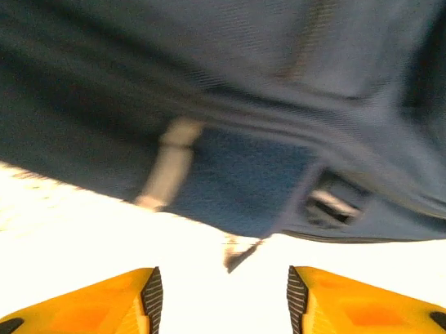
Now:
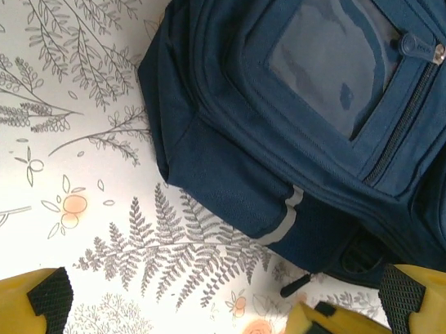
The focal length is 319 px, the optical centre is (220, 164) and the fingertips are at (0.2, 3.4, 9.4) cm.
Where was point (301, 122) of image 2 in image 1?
out of view
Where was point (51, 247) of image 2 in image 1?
out of view
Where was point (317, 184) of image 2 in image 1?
[187, 95]
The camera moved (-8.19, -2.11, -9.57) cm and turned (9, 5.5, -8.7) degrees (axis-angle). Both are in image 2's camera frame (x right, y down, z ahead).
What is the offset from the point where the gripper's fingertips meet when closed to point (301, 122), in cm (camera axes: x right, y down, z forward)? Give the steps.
Same point in image 1: out of view, so can't triangulate
Estimated depth ≈ 17.9 cm
Right of the camera = (x − centre x) × depth / focal length = (301 − 220) × 17.9 / 319 = 4.5 cm
Down from the camera = (y − centre y) × depth / focal length = (122 − 164) × 17.9 / 319 = -2.4 cm
From the fingertips = (right, down, depth) − fingertips = (4.5, -2.4, 17.9) − (0.2, 3.4, 9.4) = (4.3, -5.8, 8.5) cm
If I closed now, would that point be between the fingertips? no
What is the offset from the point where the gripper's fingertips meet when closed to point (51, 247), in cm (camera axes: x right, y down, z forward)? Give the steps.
Same point in image 1: out of view, so can't triangulate
Estimated depth ≈ 18.0 cm
Right of the camera = (x − centre x) × depth / focal length = (51 − 220) × 18.0 / 319 = -9.5 cm
Down from the camera = (y − centre y) × depth / focal length = (247 − 164) × 18.0 / 319 = 4.7 cm
From the fingertips = (right, down, depth) − fingertips = (-9.5, 4.7, 18.0) − (0.2, 3.4, 9.4) = (-9.7, 1.3, 8.6) cm
If I closed now, would that point be between the fingertips? no
